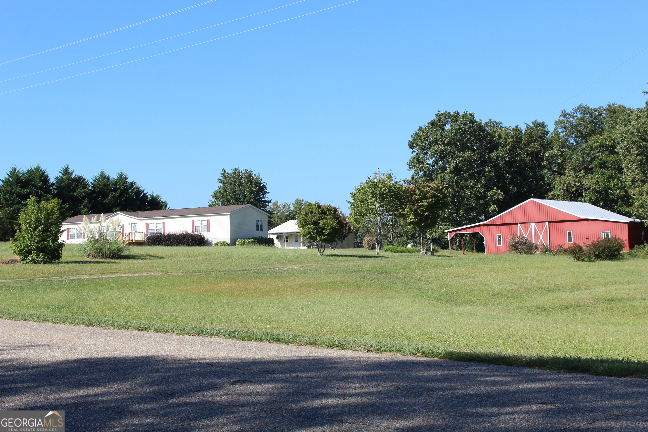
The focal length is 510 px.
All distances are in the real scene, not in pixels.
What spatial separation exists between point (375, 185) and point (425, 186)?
193 inches

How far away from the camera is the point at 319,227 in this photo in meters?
38.4

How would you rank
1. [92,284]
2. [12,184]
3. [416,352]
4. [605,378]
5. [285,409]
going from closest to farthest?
[285,409]
[605,378]
[416,352]
[92,284]
[12,184]

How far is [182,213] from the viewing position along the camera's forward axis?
5194 centimetres

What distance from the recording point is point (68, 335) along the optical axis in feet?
29.3

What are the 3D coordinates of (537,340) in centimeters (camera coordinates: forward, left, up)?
(1045, -441, -258)

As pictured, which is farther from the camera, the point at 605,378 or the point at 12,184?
the point at 12,184

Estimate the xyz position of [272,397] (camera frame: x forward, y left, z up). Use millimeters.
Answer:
(4809, 490, -1722)

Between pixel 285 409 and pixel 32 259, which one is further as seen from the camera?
pixel 32 259

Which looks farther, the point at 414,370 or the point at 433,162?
the point at 433,162

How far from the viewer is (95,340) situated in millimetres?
8414

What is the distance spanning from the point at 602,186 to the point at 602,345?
164 feet

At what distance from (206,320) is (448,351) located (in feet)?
24.3

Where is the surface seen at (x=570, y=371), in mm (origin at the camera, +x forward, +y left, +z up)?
(6348, -3091, -1958)

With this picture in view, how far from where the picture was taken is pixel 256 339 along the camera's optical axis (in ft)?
29.4

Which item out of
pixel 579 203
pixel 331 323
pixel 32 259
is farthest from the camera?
pixel 579 203

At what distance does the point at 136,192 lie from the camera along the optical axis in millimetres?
72938

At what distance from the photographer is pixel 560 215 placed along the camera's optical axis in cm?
4166

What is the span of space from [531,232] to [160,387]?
142 ft

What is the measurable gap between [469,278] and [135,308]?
17013 millimetres

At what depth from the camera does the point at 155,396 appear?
4852 millimetres

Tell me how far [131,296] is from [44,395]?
1347 cm

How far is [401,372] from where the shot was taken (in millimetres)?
5895
